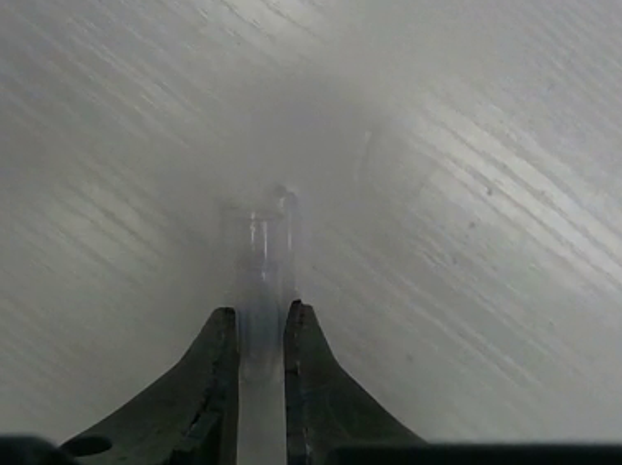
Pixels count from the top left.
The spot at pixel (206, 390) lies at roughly 9.4 centimetres from the camera.
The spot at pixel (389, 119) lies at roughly 14.4 centimetres from the camera.
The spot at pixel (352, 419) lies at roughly 8.3 centimetres from the camera.
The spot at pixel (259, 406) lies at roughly 13.0 centimetres from the camera.
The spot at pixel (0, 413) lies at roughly 15.1 centimetres from the camera.
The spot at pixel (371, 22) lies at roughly 13.9 centimetres from the camera.
